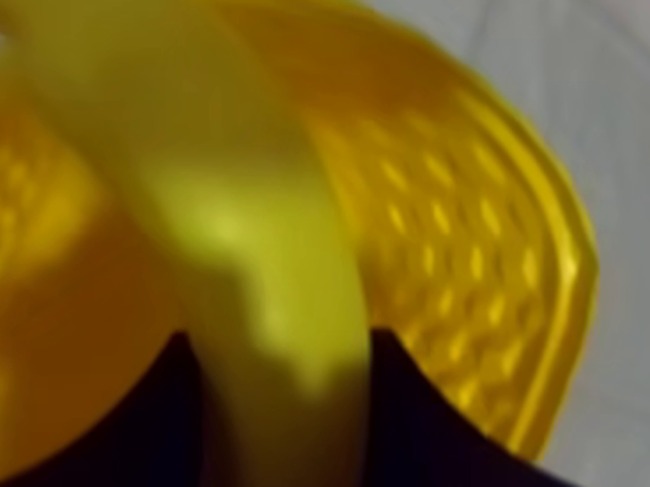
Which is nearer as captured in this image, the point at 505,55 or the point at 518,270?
the point at 518,270

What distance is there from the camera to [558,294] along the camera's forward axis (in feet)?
0.697

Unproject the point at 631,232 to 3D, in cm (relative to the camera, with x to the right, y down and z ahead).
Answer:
(16.5, -0.5, 34.6)

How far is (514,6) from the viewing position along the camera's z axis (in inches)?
12.31

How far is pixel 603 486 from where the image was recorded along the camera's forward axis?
0.345 metres

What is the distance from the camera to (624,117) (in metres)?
0.343

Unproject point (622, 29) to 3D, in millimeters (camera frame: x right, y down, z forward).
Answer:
(166, -118, 344)

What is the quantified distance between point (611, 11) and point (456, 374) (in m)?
0.230

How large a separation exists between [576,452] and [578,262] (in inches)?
6.84

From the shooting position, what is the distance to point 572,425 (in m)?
0.332

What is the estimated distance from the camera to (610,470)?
1.135 ft

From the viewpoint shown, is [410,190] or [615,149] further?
[615,149]

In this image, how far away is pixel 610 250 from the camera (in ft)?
1.114

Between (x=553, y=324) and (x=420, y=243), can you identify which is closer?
(x=553, y=324)

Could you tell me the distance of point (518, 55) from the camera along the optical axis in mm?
313

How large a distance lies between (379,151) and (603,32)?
18.2 cm

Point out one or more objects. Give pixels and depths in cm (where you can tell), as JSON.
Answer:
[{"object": "yellow basket", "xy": [475, 231], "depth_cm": 23.4}, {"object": "yellow banana", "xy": [206, 213]}]

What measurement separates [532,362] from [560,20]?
0.196m
